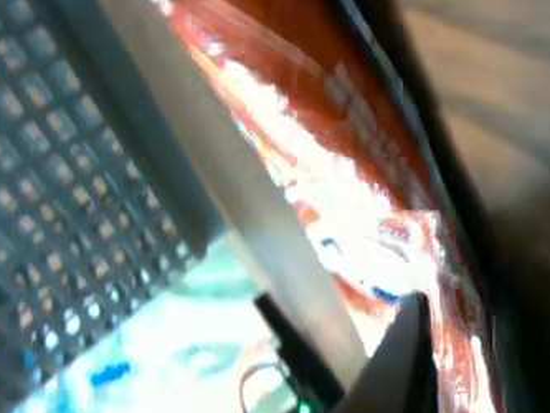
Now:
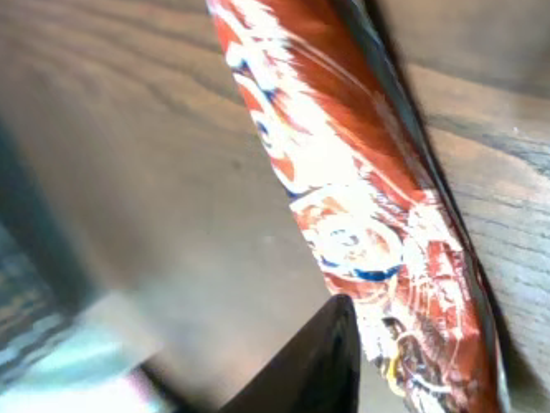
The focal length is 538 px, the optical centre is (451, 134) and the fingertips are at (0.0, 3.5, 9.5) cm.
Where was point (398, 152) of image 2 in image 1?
[376, 161]
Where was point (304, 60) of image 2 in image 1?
[211, 16]
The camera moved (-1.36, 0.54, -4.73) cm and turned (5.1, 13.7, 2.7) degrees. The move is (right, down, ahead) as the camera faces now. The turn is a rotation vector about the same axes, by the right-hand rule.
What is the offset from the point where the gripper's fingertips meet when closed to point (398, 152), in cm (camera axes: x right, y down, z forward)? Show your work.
Match in image 1: (376, 161)
Lens distortion: small
Corrected for the turn = (376, 161) rotated by (-5.1, -13.7, -2.7) degrees = (239, 220)
Parallax in x = 239 − 398 = -159 px
Pixels from centre = 239 − 451 = -212 px
Depth = (focal length × move right − pixels from centre × move ahead) / parallax = (538 × (-1.36) − (-212) × (-4.73)) / (-159) = (-731.68 − 1002.76) / (-159) = -1734.44 / (-159) = 10.9 cm
Right of the camera = (x − centre x) × depth / focal length = (398 − 451) × 10.9 / 538 = -1.1 cm
Down from the camera = (y − centre y) × depth / focal length = (152 − 134) × 10.9 / 538 = 0.4 cm
From the fingertips = (right, down, depth) − fingertips = (-1.1, 0.4, 10.9) − (0.0, 3.5, 9.5) = (-1.1, -3.1, 1.4) cm
Is that point where the fingertips would close? no
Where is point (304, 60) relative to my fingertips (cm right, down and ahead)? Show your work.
Match in image 1: (211, 16)
Lens distortion: small
Corrected for the turn = (211, 16) rotated by (-5.1, -13.7, -2.7) degrees = (35, 68)
Parallax in x = 35 − 304 = -269 px
Pixels from centre = 35 − 451 = -416 px
Depth = (focal length × move right − pixels from centre × move ahead) / parallax = (538 × (-1.36) − (-416) × (-4.73)) / (-269) = (-731.68 − 1967.68) / (-269) = -2699.36 / (-269) = 10.0 cm
Right of the camera = (x − centre x) × depth / focal length = (304 − 451) × 10.0 / 538 = -2.7 cm
Down from the camera = (y − centre y) × depth / focal length = (60 − 134) × 10.0 / 538 = -1.4 cm
From the fingertips = (right, down, depth) − fingertips = (-2.7, -1.4, 10.0) − (0.0, 3.5, 9.5) = (-2.7, -4.9, 0.5) cm
Is that point where the fingertips would close? no
